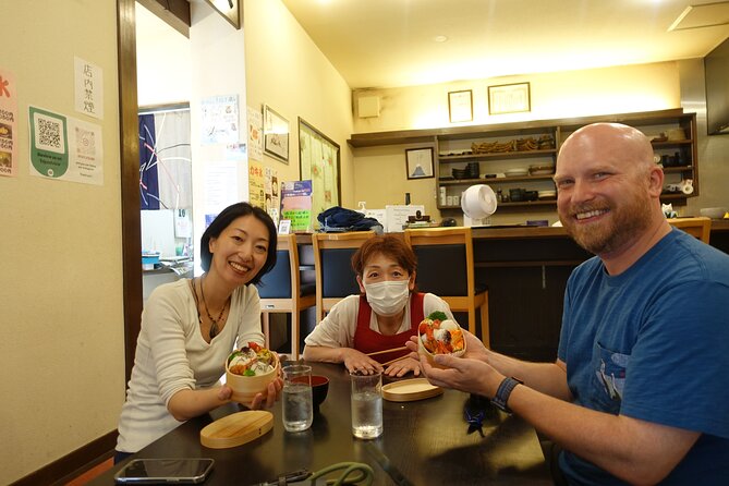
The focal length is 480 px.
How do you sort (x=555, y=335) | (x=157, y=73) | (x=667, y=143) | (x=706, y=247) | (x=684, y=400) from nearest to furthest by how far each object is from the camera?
(x=684, y=400)
(x=706, y=247)
(x=555, y=335)
(x=157, y=73)
(x=667, y=143)

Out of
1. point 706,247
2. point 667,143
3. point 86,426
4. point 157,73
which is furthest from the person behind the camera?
point 667,143

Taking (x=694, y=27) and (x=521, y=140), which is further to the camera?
(x=521, y=140)

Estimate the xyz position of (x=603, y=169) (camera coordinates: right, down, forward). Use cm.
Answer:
(52, -16, 106)

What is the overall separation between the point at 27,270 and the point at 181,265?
2222 millimetres

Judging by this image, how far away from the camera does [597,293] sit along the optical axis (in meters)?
1.15

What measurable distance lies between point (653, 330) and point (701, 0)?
538cm

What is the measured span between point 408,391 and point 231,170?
3098 mm

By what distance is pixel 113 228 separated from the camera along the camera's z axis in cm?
249

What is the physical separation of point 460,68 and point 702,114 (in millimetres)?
3080

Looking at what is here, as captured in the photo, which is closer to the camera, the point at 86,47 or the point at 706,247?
the point at 706,247

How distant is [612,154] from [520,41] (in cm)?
510

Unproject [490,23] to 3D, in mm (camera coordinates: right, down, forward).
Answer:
(1325, -2301, 5051)

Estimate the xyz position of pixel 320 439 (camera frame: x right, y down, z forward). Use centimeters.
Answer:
(-8, 37, 89)

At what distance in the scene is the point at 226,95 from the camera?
383cm

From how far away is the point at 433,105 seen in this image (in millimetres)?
6809

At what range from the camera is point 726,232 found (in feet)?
10.5

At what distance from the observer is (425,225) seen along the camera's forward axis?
3.76 m

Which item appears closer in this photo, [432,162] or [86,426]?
[86,426]

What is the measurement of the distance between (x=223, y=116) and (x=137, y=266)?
5.36 feet

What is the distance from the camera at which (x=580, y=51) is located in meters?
5.87

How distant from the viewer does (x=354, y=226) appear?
11.0 feet

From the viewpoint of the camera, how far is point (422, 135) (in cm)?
654
